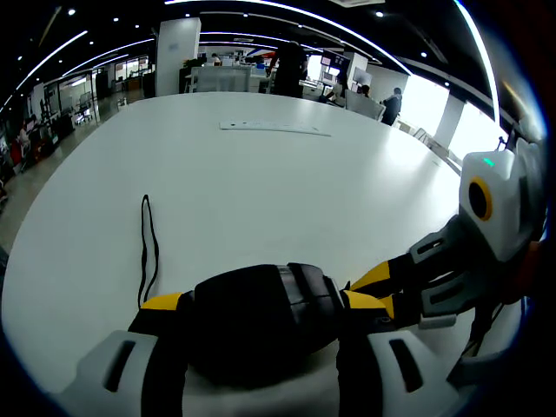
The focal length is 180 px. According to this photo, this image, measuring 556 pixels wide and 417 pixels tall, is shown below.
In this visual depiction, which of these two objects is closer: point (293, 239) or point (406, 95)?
point (293, 239)

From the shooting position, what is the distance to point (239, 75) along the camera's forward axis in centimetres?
120.1

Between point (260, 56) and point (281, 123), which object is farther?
point (260, 56)

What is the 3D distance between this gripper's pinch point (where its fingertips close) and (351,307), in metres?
0.053

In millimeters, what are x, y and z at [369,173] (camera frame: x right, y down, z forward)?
(209, -79, 341)

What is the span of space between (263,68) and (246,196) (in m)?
5.016

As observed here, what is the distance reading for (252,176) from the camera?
0.835 ft

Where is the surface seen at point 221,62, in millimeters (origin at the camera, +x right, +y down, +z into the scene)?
(-1354, -4166, 3748)

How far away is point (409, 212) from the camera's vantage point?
0.884 ft

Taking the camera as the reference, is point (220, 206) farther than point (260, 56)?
No

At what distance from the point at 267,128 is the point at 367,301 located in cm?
41.7

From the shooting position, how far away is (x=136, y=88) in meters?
3.282

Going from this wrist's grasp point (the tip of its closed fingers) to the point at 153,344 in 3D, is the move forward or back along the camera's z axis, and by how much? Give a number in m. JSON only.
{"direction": "back", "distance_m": 0.069}

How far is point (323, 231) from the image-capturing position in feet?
0.662

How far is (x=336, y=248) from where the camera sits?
18.7 cm

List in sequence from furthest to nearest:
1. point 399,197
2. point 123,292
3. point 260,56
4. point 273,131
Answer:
point 260,56 → point 273,131 → point 399,197 → point 123,292

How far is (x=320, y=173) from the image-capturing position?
0.971 feet

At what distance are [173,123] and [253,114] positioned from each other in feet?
0.766

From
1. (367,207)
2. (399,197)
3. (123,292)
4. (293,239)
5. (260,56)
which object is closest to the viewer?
(123,292)

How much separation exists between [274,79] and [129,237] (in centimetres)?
309.4

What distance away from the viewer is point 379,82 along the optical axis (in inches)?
156.67

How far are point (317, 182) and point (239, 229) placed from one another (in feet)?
0.497

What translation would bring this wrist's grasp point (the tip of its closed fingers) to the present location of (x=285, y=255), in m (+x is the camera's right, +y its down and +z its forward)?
(0.011, -0.016, 0.056)

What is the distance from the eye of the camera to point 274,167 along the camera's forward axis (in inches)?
11.17

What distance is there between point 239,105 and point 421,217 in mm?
627

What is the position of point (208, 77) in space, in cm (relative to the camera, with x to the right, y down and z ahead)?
(-50.0, -108.4, 114.3)

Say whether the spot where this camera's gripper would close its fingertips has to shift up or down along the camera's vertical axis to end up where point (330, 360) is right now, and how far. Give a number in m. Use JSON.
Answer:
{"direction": "down", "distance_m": 0.059}
